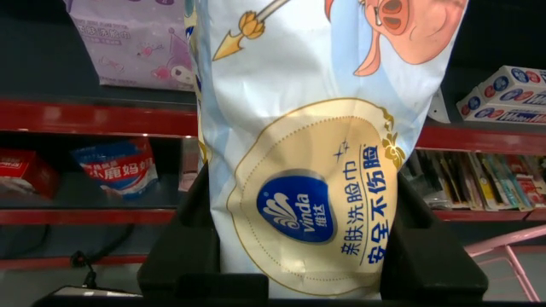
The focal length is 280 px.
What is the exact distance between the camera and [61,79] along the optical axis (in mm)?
347

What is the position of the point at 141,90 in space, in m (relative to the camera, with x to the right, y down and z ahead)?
(-0.165, -0.083, 0.356)

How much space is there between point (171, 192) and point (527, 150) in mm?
748

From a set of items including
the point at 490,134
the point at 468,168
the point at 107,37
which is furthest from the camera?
the point at 468,168

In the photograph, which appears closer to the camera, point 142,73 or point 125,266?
point 142,73

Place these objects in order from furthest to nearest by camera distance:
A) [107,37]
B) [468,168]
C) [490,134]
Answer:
[468,168]
[490,134]
[107,37]

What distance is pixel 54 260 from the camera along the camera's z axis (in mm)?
927

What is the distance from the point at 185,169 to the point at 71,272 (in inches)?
24.95

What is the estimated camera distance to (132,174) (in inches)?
25.69

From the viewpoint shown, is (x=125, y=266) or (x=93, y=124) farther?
(x=125, y=266)

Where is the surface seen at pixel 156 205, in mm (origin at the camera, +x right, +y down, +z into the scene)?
(-287, 128, 703)

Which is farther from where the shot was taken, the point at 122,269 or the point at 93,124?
the point at 122,269

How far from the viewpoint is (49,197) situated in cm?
65.9

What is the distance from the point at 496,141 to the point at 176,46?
49.7 cm

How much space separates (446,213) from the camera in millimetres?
825

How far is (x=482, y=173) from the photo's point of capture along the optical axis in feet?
2.881

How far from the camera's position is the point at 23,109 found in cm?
32.9

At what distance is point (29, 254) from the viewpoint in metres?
0.920

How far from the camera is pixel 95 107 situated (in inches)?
13.29

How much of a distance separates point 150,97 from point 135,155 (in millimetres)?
312

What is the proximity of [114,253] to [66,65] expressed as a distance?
801 mm

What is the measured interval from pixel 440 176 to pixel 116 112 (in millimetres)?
880

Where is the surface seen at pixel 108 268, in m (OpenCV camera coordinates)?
(-0.563, 0.394, 0.970)
